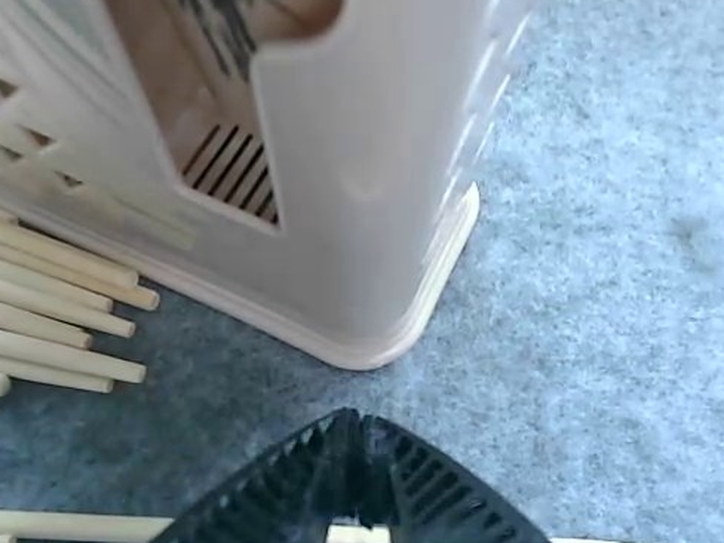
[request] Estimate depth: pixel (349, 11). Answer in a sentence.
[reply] It's about 7.0 cm away.
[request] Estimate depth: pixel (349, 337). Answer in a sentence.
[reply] It's about 16.7 cm away.
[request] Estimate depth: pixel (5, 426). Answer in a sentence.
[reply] It's about 16.3 cm away.
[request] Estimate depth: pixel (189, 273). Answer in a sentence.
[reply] It's about 17.5 cm away.
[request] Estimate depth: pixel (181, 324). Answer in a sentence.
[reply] It's about 17.6 cm away.
